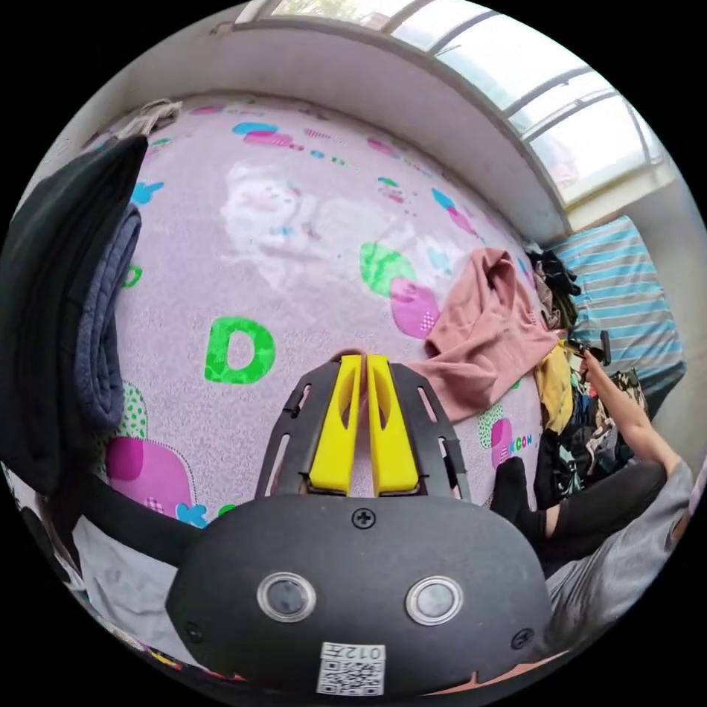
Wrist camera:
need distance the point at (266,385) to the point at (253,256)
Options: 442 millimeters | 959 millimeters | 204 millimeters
204 millimeters
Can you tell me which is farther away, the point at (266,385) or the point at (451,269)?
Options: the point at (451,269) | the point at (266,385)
the point at (451,269)
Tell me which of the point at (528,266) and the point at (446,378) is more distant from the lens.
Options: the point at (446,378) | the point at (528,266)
the point at (528,266)
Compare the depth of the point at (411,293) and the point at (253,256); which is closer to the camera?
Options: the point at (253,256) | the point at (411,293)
the point at (253,256)
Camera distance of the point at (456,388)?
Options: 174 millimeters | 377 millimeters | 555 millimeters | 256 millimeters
377 millimeters
